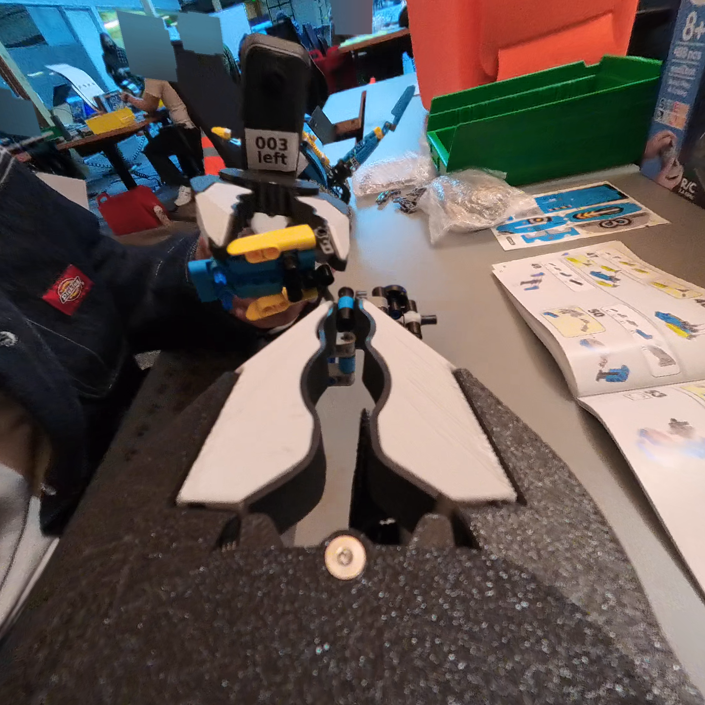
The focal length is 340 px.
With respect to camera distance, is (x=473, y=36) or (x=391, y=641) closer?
(x=391, y=641)

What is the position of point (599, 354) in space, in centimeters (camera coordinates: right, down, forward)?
(17.6, 0.0, 24.5)

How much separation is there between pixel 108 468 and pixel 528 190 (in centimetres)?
58.9

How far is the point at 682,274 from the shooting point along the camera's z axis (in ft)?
1.017

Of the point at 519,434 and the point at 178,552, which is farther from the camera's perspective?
the point at 519,434

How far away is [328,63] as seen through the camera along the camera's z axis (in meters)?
2.560

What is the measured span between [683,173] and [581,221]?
0.115 m

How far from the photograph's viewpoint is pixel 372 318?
0.389ft

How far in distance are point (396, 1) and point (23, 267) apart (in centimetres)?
494.2

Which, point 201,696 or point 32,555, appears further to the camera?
point 32,555

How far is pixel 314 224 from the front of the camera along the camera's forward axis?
0.620 ft

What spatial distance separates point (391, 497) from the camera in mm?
73

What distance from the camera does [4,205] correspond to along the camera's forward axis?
27.7cm

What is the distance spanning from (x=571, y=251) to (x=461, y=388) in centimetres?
36.0

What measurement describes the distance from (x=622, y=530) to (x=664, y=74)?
1.616ft

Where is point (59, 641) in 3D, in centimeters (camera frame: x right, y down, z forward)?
(-4.0, 3.9, 4.8)

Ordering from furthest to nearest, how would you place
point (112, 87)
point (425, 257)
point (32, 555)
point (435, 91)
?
point (112, 87) > point (435, 91) > point (425, 257) > point (32, 555)

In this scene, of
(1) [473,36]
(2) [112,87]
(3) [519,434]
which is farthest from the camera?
(2) [112,87]

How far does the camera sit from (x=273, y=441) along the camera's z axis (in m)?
0.075

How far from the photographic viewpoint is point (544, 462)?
7.1 cm

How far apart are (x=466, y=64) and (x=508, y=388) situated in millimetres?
618

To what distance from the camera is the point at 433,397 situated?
0.087m

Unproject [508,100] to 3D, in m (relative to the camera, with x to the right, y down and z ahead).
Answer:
(0.270, -0.438, 0.576)
